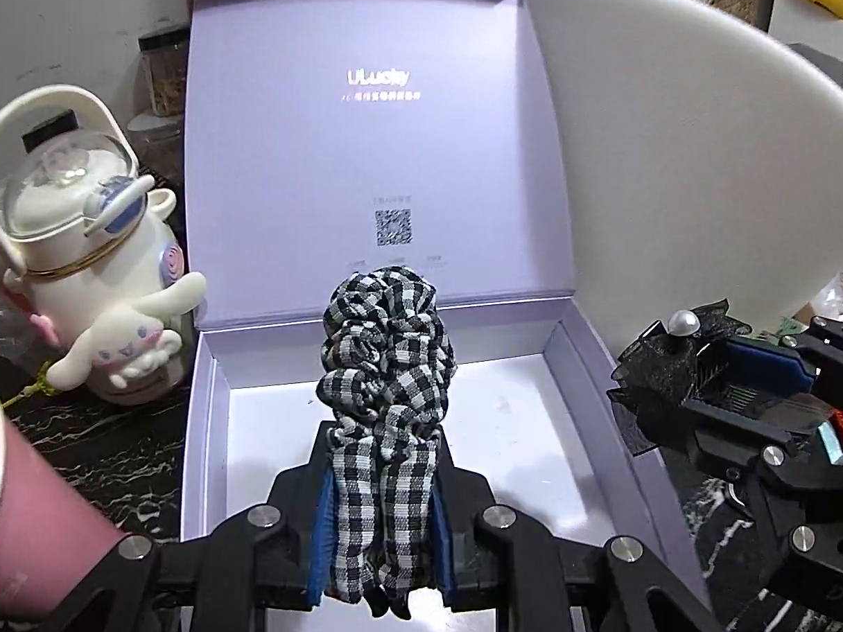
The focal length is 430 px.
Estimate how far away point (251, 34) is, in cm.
20.2
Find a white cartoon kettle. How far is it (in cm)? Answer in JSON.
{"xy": [100, 273], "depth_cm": 17.1}
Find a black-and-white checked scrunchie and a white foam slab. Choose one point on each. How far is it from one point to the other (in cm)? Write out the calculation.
Black-and-white checked scrunchie: pixel (386, 355), depth ~ 10.7 cm
White foam slab: pixel (690, 147), depth ~ 17.1 cm
Gap in the image plane ~ 20.0 cm
Depth gap = 17.1 - 10.7 = 6.4 cm
Distance = sqrt(gap in the image plane**2 + depth gap**2) = sqrt(20.0**2 + 6.4**2) = 21.0 cm
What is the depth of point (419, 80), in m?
0.217
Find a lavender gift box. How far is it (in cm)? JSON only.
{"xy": [220, 411], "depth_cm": 22.7}
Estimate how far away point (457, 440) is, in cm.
23.9
